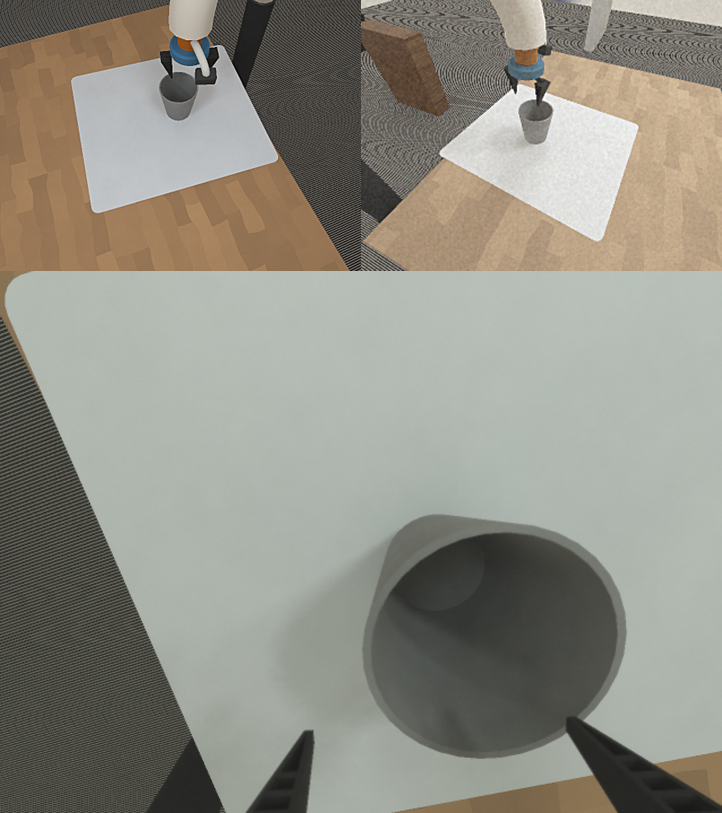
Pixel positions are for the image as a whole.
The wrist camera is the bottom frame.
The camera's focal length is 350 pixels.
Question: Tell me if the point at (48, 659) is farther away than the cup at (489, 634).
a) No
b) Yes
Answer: b

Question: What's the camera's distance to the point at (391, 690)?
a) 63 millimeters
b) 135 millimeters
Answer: b

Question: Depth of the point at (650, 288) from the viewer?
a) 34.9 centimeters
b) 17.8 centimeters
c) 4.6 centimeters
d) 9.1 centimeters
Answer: b

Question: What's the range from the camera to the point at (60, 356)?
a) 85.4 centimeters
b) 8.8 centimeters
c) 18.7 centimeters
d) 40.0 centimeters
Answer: c

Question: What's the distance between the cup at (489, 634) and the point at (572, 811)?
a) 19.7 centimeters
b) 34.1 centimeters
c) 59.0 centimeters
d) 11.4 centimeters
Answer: a

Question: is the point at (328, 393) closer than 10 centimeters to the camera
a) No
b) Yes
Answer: a

